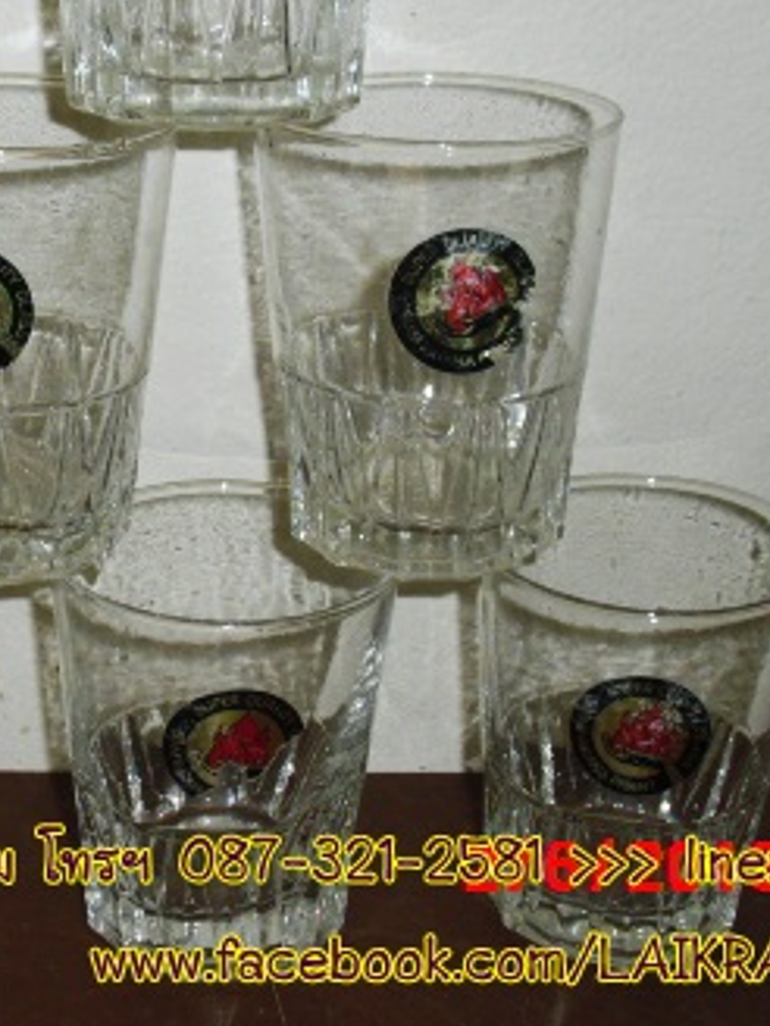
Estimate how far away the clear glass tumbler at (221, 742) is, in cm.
32.8
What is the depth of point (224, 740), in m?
0.302
